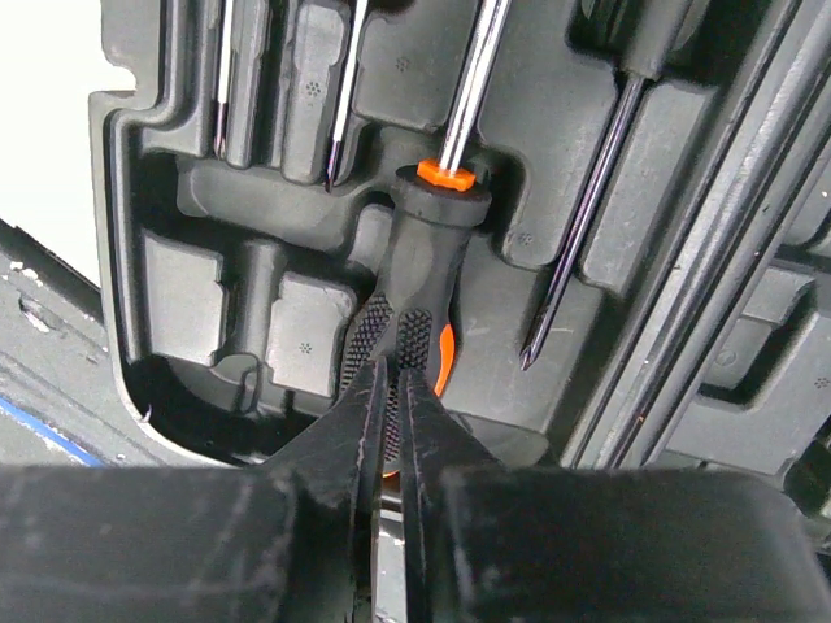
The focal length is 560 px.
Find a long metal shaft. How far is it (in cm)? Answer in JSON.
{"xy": [630, 97], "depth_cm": 12.5}
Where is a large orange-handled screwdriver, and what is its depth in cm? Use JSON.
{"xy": [442, 201], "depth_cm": 12.5}
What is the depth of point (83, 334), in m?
0.202
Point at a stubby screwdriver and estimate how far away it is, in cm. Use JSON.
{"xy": [644, 57], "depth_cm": 11.9}
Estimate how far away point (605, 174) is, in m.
0.133
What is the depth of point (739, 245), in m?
0.131
